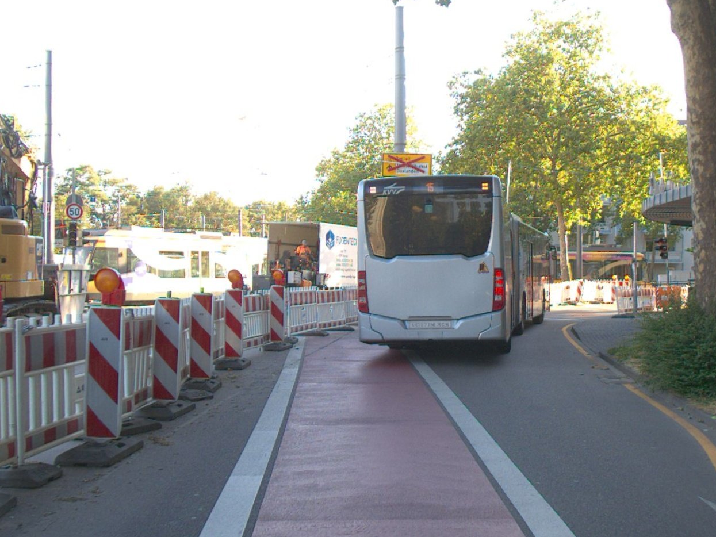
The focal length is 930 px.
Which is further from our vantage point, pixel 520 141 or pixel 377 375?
pixel 520 141

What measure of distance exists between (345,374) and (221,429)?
4.75 m

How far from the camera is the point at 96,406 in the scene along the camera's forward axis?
306 inches

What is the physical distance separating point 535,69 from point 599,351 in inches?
1091

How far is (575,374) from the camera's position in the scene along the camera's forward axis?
554 inches

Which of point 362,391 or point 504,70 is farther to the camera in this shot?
point 504,70

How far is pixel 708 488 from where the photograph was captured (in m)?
6.59

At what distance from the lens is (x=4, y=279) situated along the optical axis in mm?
17209

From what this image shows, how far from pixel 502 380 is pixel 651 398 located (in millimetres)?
2505

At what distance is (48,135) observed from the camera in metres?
31.4

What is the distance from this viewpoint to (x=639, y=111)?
48.9 meters

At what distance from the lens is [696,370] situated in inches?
427

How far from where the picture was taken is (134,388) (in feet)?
27.1

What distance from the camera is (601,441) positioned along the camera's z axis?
851 cm

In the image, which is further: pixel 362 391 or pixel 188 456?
pixel 362 391

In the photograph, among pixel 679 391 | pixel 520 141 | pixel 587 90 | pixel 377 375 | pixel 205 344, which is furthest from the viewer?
pixel 520 141

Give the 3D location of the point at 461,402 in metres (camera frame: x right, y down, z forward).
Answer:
(1.22, 1.51, 10.87)

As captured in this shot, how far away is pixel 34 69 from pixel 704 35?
83.0 feet

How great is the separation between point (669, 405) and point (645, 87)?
4100 centimetres

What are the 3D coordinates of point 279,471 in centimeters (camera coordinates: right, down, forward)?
(-60, 149, 723)

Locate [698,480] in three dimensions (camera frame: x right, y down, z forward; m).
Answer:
(2.60, 1.55, 6.91)

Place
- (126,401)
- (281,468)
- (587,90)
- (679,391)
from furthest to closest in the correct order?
1. (587,90)
2. (679,391)
3. (126,401)
4. (281,468)

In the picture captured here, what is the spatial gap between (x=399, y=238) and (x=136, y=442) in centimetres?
777
